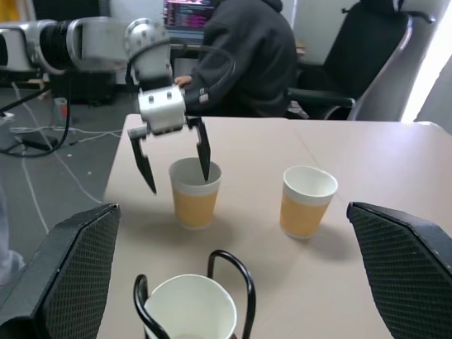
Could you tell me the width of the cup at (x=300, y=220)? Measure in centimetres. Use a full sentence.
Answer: Side to side, the width of the cup at (x=300, y=220) is about 6.0 cm.
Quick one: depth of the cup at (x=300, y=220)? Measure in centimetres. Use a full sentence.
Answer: The camera sees the cup at (x=300, y=220) at a depth of 45.0 cm.
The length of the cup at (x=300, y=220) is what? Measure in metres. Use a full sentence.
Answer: The maximum extent of the cup at (x=300, y=220) is roughly 0.102 m.
